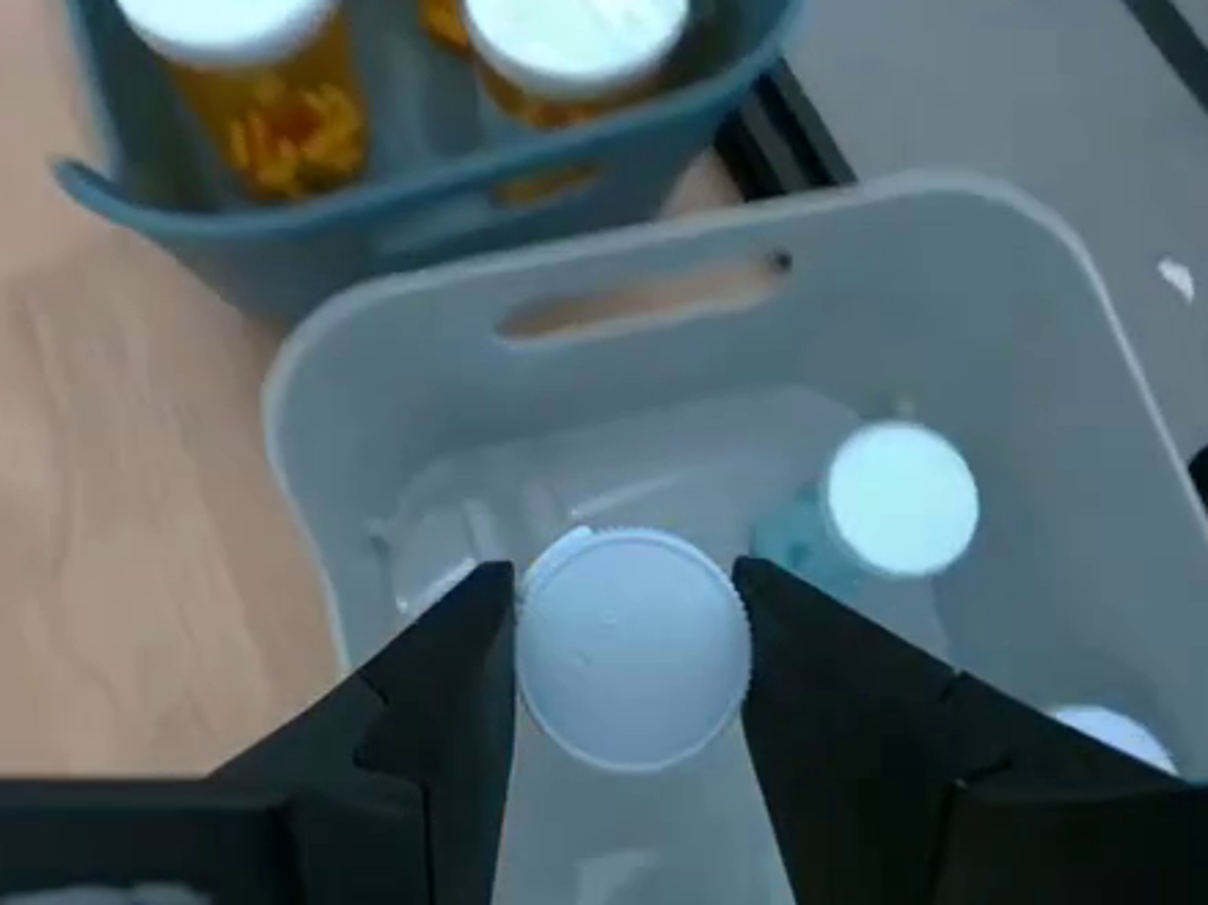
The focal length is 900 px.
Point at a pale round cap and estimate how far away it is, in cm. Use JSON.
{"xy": [573, 6], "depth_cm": 17.4}
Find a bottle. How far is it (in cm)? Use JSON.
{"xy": [227, 1], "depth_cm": 17.2}
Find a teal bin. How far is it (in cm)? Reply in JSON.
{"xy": [414, 218], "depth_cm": 15.8}
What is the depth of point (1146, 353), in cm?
112.8
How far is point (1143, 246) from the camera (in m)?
1.175
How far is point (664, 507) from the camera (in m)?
0.214
